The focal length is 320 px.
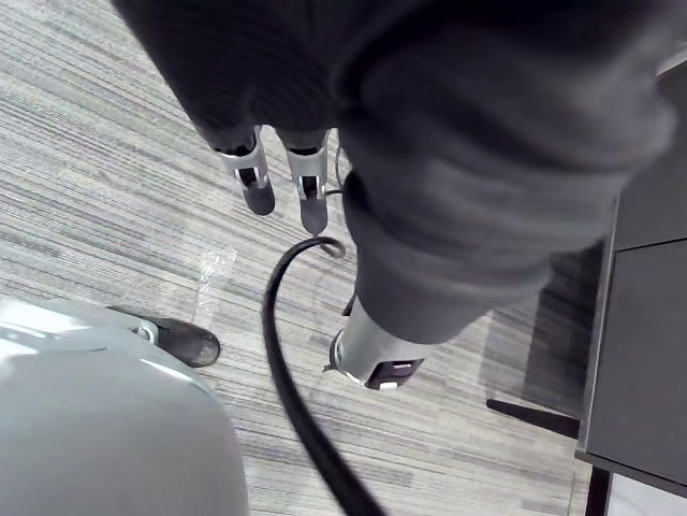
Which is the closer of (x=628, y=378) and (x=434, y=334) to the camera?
(x=434, y=334)

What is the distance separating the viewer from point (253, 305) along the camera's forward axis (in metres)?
0.584

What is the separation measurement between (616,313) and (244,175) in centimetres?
67.4

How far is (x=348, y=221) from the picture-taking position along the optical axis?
67mm

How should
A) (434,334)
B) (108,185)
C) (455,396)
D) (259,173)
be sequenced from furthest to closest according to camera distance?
(455,396), (108,185), (259,173), (434,334)

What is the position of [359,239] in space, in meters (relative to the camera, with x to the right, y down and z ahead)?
(0.001, -0.006, 0.067)

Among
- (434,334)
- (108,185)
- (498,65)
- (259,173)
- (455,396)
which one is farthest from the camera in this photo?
(455,396)

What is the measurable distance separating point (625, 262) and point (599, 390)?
22.9cm

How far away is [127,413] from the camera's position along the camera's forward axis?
119 mm

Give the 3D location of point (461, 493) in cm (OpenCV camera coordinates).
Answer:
(24.7, 51.2, 73.8)

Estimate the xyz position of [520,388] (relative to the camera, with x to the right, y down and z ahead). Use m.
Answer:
(0.430, 0.307, 0.831)

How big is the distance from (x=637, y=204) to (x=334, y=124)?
29.61 inches

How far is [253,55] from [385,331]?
0.221 ft

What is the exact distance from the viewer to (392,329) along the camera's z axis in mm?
85

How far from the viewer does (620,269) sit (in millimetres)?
578

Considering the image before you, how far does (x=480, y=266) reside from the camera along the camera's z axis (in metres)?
0.062

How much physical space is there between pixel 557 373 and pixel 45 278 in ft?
3.730

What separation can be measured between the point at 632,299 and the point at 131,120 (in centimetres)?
88.5

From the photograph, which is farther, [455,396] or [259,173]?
[455,396]

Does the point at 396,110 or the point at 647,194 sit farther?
the point at 647,194

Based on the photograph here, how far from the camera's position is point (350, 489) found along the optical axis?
7.4 cm

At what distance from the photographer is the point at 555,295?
2.974ft

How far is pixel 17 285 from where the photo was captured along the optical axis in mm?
460
